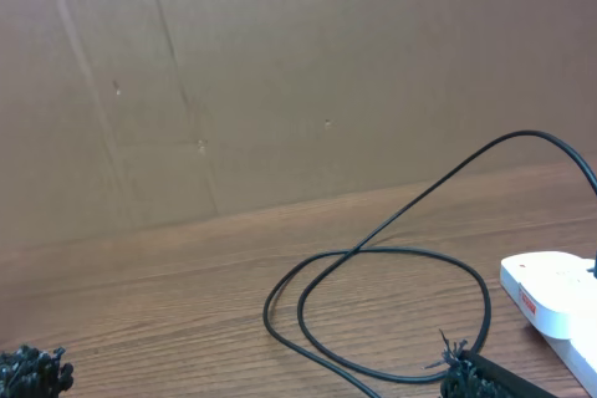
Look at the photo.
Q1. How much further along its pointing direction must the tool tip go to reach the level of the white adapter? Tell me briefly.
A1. To be level with the white adapter, the gripper must still advance 138 mm.

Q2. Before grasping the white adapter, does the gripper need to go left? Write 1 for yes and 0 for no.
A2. 0

